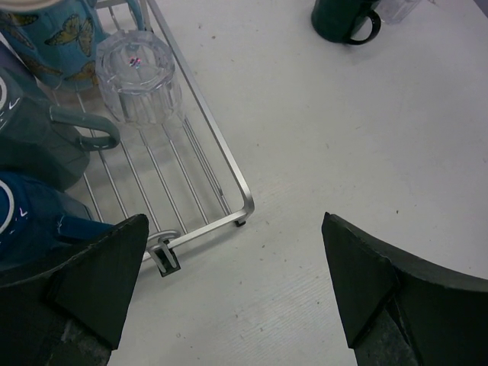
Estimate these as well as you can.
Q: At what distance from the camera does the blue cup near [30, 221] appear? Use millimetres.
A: ~189 mm.
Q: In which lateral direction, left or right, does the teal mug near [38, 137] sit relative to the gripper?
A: Left.
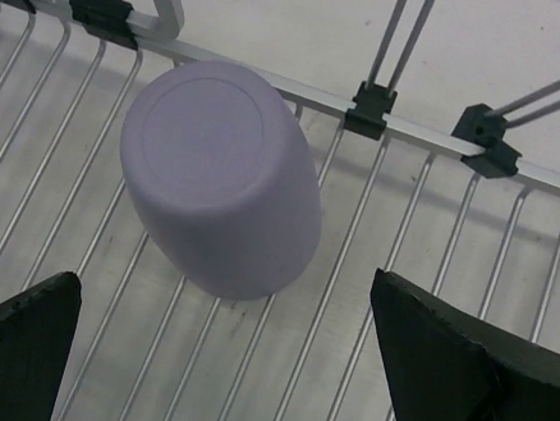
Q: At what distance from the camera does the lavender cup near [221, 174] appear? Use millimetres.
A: ~143 mm.
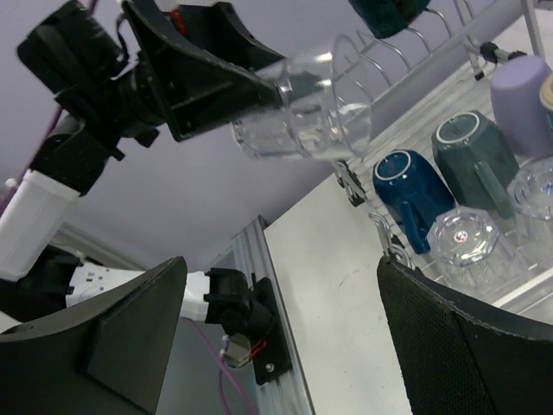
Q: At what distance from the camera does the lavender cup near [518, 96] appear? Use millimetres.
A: ~375 mm.
